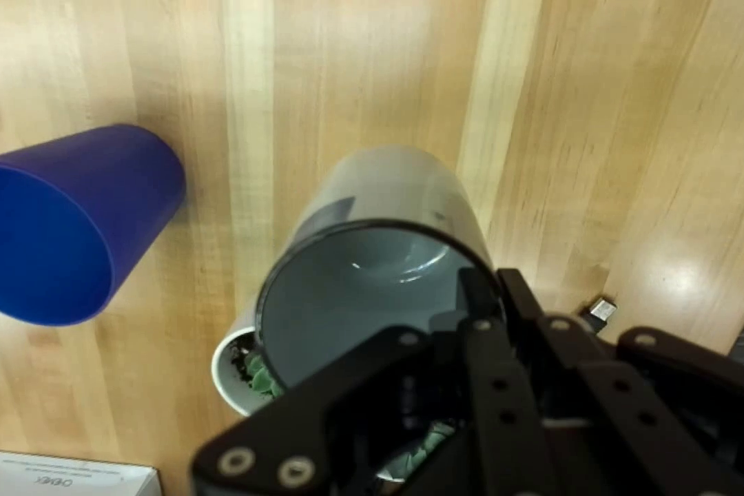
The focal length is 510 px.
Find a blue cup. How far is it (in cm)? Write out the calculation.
Location: (131, 182)
Endpoints: (48, 142), (96, 315)
Size in pixels = √((96 − 48)² + (315 − 142)²) = 180 px
Real size ≈ 8.6 cm
Distance from the camera = focal length × real size / size in pixels = 510 × 8.6 / 180 = 24.4 cm
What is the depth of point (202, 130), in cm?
29.8
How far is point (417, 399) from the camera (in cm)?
12.0
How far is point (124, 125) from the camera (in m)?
0.296
